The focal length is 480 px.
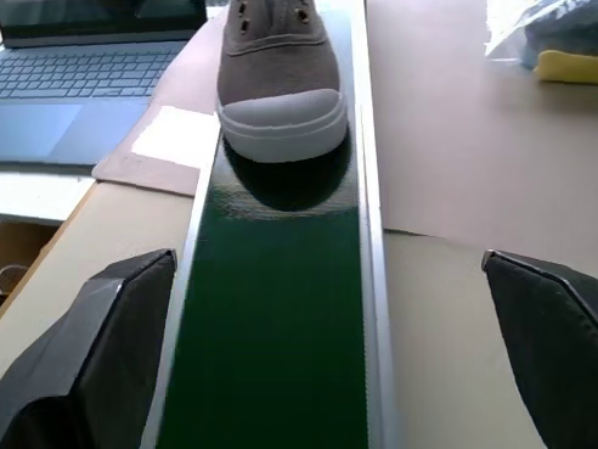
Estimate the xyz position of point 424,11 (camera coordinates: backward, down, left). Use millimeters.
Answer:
(-452, -198, -117)

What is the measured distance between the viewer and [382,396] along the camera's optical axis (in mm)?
164

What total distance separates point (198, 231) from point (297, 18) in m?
0.12

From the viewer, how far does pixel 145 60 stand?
639 millimetres

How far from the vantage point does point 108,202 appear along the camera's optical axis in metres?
0.31

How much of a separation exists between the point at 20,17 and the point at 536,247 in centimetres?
73.2

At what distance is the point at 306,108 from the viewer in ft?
0.77

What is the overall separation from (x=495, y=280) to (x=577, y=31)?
339mm

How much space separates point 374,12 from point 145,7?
1.145ft

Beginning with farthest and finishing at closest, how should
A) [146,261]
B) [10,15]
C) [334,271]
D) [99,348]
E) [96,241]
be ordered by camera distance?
[10,15] → [96,241] → [334,271] → [146,261] → [99,348]

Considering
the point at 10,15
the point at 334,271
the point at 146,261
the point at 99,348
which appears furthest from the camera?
the point at 10,15

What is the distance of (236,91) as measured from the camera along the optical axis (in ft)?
0.83

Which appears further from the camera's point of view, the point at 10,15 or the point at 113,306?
the point at 10,15

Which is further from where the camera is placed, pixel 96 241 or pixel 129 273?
pixel 96 241

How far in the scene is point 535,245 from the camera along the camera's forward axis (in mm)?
268

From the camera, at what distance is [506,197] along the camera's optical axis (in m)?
0.29

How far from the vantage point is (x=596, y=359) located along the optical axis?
6.8 cm

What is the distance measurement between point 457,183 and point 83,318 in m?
0.27

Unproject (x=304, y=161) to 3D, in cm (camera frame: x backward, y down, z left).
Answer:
(-25.5, -3.3, -0.3)

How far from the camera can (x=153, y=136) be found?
13.72 inches

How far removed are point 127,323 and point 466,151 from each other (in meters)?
0.29

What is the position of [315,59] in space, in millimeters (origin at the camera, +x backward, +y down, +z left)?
(-249, -85, -8)
